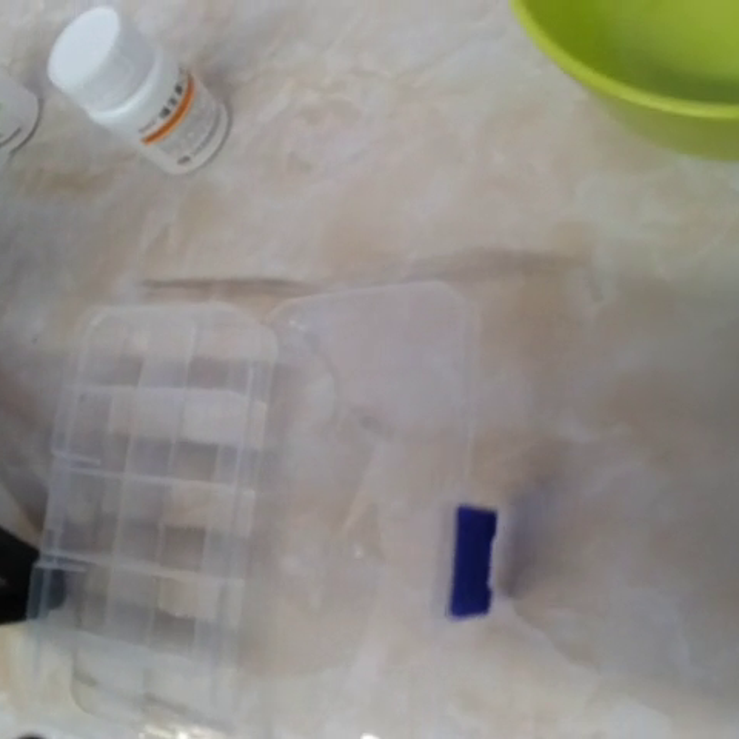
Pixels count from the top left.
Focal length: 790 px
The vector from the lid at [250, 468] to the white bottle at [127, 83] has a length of 0.121 m.
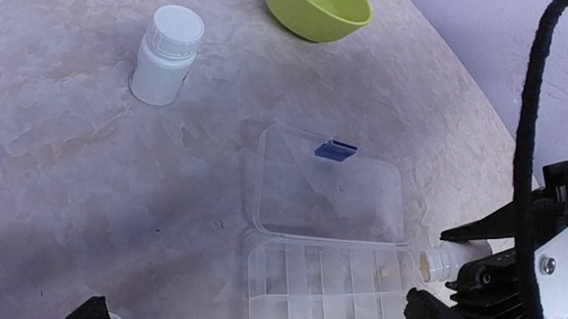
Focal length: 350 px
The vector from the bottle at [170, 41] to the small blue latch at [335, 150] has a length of 0.138 m.
